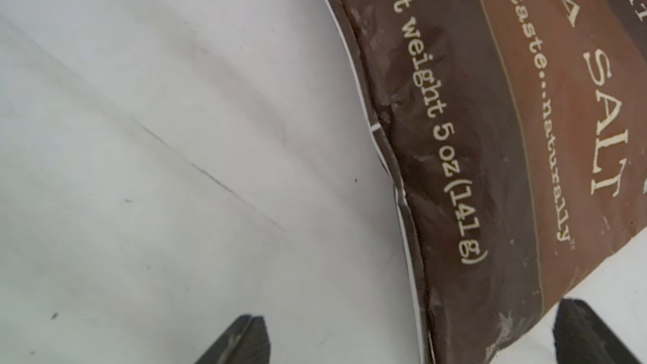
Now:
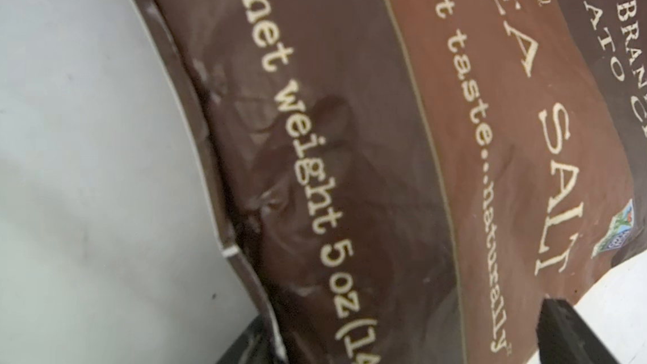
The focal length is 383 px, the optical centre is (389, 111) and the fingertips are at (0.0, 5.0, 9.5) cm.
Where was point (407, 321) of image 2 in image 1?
[493, 186]
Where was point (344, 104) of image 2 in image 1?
[444, 32]
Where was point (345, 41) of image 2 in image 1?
out of view
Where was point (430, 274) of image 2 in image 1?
[508, 155]
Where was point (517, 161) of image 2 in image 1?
[568, 86]
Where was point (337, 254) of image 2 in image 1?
[444, 132]
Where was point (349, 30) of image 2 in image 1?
out of view
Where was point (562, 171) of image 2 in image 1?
[606, 100]
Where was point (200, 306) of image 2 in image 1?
[347, 186]
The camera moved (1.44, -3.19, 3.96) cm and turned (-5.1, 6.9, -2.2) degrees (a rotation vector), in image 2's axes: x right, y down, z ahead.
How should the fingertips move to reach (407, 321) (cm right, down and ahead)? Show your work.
Same point in image 1: (493, 186)
Lens distortion: small
Corrected for the turn = (493, 186) rotated by (5.1, -6.9, 2.2) degrees = (442, 153)
Shift in y = 153 - 321 = -168 px
Pixels from centre = 153 - 111 = 42 px
Depth = (focal length * move down - pixels from centre * move ahead) / shift = (383 * (-3.19) - 42 * 3.96) / (-168) = (-1221.77 - 166.32) / (-168) = -1388.09 / (-168) = 8.3 cm
Right of the camera: about 0.4 cm
Down from the camera: about 4.3 cm
Offset = (right, down, depth) - fingertips = (0.4, 4.3, 8.3) - (0.0, 5.0, 9.5) = (0.4, -0.7, -1.2) cm
Between the fingers? maybe
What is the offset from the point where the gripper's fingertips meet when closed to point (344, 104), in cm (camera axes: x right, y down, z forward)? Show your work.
Same point in image 1: (444, 32)
Lens distortion: small, but non-square pixels can throw off triangulation
Estimated depth: about 7.6 cm
Right of the camera = (x - centre x) * depth / focal length = (344 - 389) * 7.6 / 383 = -0.9 cm
Down from the camera = (y - centre y) * depth / focal length = (104 - 111) * 7.6 / 383 = -0.1 cm
Offset = (right, down, depth) - fingertips = (-0.9, -0.1, 7.6) - (0.0, 5.0, 9.5) = (-0.9, -5.1, -1.9) cm
Between the fingers? no
